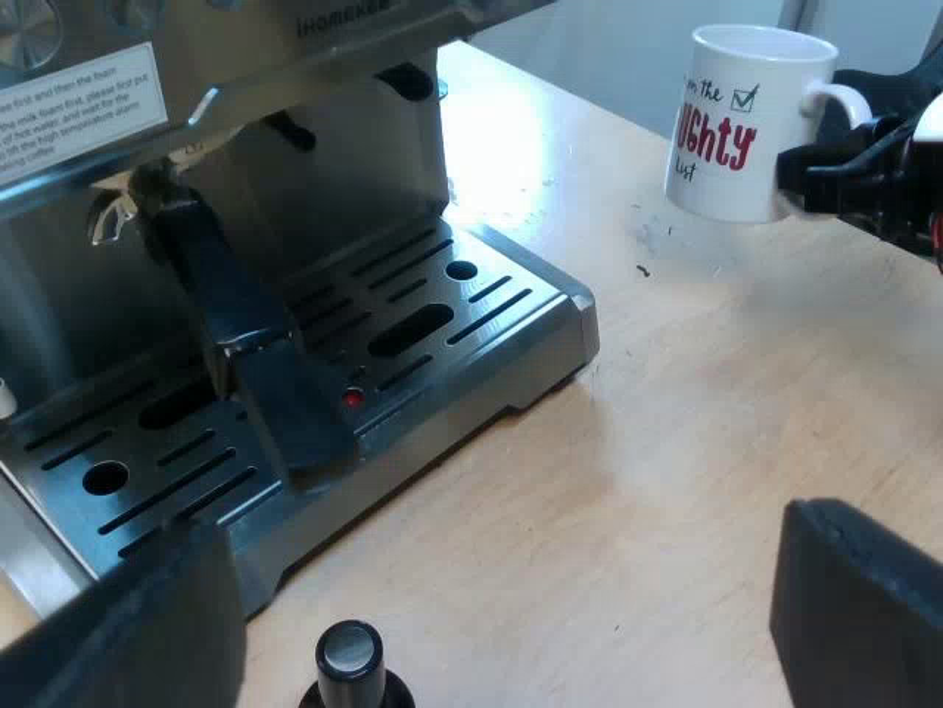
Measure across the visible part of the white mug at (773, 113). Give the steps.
True span ≈ 11.4 cm
Edges: (753, 222), (790, 31)
Span in the image = √((790 - 753)² + (222 - 31)²) = 195 px
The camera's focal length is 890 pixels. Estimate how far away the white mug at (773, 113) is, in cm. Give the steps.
Distance = focal length × true span / span in the image = 890 × 11.4 / 195 = 52.0 cm
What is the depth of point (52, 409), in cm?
41.1
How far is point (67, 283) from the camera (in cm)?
38.8
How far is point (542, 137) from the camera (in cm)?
73.8
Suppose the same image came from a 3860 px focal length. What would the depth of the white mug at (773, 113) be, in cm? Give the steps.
Distance = focal length × true span / span in the image = 3860 × 11.4 / 195 = 225.7 cm
